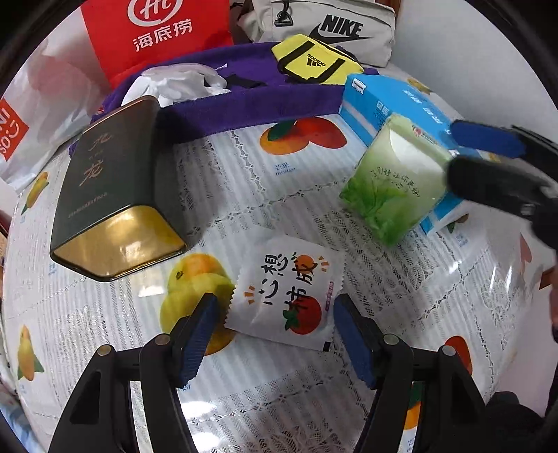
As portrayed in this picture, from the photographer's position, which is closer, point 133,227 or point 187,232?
point 133,227

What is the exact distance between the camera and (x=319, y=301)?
0.121m

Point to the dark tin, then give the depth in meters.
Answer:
(114, 188), 0.079 meters

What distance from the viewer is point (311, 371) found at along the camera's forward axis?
0.104 metres

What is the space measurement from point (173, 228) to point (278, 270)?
0.066m

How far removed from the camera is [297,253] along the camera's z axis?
0.134 metres

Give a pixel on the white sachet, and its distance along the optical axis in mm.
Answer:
(288, 293), 123 mm

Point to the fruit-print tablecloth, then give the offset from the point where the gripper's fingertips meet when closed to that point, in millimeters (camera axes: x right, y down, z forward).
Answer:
(296,411), offset (13, 62, -37)

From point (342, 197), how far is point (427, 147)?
0.241 feet

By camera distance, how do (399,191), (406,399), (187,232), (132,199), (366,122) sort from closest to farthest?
(406,399) → (132,199) → (399,191) → (187,232) → (366,122)

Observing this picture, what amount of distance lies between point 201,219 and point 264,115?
0.383 feet

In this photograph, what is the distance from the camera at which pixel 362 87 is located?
14.1 cm

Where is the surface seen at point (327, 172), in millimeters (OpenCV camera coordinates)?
(42, -56, 163)

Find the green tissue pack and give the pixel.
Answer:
(394, 181)

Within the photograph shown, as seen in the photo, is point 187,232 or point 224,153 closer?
point 187,232

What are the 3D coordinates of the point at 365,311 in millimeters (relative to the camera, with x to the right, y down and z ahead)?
(55, 42, 118)

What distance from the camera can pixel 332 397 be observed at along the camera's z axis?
0.320 feet

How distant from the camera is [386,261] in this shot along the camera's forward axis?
132mm

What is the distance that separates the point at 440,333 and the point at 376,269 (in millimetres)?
74

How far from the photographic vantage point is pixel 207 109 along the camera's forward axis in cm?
15.4

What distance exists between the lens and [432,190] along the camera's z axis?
9.1cm
